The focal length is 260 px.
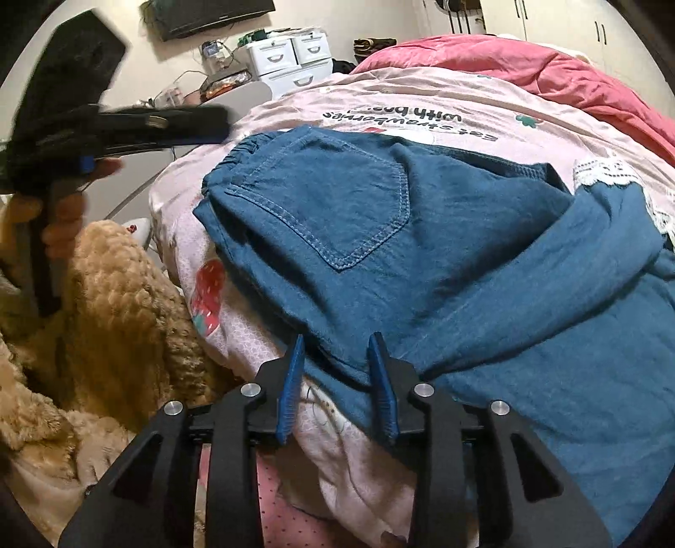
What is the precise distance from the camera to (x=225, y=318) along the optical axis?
17.5 cm

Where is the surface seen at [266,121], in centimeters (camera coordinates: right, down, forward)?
(-14.3, -32.4, 45.2)

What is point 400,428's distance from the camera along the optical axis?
63 millimetres

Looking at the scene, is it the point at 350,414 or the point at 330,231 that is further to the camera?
the point at 330,231

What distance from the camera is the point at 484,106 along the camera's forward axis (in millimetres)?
302

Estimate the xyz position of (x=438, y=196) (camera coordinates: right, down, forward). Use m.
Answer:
(0.062, -0.048, 0.141)

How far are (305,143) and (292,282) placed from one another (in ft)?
0.404

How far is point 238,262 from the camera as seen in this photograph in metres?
0.147

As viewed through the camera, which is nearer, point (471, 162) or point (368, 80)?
point (471, 162)

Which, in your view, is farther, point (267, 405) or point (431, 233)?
point (431, 233)

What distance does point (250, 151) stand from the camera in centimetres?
19.4

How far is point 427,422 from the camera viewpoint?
0.205ft

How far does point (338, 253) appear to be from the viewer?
5.71 inches

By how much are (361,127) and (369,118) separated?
2.8 cm

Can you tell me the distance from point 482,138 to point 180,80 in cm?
157.6

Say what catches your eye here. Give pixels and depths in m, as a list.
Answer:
- back pocket (337,206): 0.164 m

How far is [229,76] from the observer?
952mm

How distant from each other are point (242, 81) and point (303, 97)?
88.7 cm
